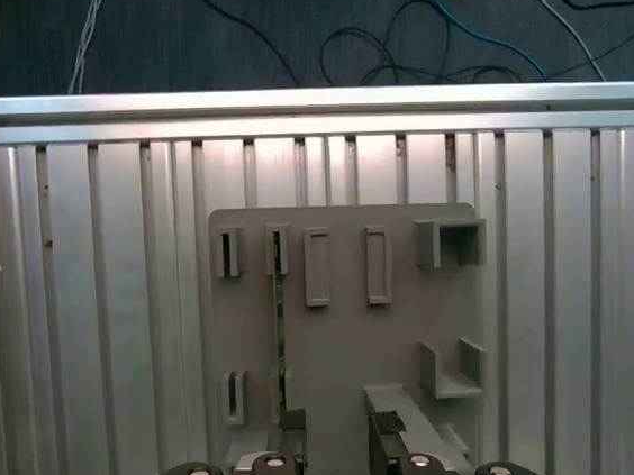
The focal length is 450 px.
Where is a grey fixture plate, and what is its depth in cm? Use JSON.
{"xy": [371, 304], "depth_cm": 34.8}
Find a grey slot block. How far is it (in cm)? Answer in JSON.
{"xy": [445, 383], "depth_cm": 33.2}
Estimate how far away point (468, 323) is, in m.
0.353
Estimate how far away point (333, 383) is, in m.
0.351
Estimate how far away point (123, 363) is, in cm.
34.9
